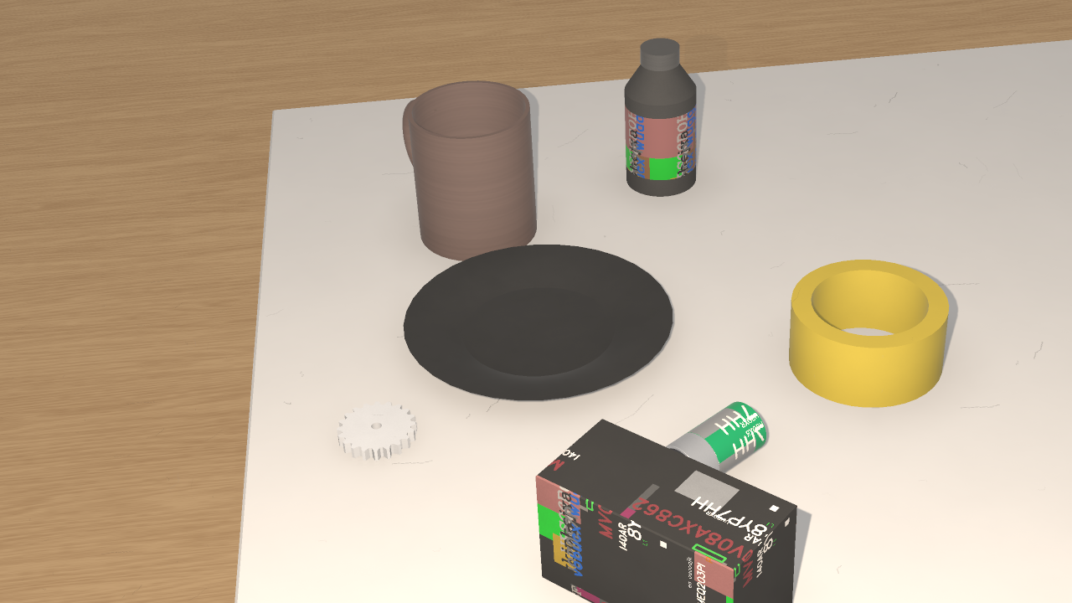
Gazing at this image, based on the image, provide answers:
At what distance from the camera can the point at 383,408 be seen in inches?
43.50

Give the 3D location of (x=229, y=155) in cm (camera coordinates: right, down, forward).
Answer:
(-55.7, -26.6, 306.4)

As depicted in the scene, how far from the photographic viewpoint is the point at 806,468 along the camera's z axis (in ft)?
3.433

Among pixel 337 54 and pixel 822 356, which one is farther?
pixel 337 54

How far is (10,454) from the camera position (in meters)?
2.383

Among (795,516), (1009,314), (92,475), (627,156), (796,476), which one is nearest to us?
(795,516)

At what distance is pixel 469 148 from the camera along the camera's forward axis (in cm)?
120.3

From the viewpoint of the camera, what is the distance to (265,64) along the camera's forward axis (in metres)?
3.361

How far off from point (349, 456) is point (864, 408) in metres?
0.334

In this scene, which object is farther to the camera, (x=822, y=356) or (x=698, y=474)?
(x=822, y=356)

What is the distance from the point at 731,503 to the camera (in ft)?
2.975

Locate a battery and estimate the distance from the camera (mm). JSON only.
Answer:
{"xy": [724, 437], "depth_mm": 1028}

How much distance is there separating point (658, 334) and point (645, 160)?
8.17 inches

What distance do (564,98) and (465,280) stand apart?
0.306 metres

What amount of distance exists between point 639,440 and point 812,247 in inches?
13.86

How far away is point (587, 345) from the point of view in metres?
1.157

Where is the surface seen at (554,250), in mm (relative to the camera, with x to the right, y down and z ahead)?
(13, -37, 1239)

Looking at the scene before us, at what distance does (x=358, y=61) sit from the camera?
3.352 meters

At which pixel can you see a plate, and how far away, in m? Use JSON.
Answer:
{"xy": [538, 322], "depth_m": 1.182}
